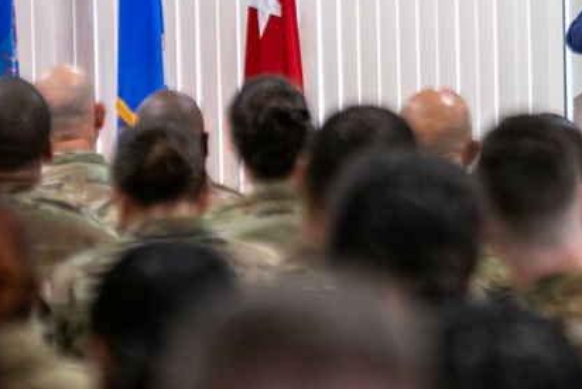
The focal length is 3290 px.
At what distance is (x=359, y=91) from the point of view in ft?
48.7

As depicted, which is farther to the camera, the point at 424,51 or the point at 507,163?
the point at 424,51

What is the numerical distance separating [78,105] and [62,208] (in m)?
2.52

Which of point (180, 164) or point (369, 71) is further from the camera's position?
point (369, 71)

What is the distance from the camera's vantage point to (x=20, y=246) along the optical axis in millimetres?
4137

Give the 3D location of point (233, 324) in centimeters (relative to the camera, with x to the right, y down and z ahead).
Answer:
(-3, 7, 167)

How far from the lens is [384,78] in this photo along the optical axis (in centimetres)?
1490

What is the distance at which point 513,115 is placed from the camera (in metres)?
6.05

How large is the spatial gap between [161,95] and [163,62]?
5.26 metres

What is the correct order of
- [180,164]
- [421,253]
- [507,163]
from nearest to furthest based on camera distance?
[421,253] < [507,163] < [180,164]

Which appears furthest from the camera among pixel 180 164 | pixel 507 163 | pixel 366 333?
pixel 180 164

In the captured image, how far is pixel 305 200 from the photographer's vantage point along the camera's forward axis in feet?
19.2

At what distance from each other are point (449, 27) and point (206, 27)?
111 cm

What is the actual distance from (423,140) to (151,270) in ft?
16.4

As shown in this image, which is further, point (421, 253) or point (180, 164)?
point (180, 164)

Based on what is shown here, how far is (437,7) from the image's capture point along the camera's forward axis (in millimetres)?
14930

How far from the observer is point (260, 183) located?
23.7 ft

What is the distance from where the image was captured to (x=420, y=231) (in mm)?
3984

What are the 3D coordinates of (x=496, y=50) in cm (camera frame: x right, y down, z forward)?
(93, -65, 1492)

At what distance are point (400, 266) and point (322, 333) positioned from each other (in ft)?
7.80

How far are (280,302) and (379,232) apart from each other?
233 cm

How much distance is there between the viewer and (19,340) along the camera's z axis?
4.13m

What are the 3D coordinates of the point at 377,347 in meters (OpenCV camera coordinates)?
(0.04, 0.08, 1.65)
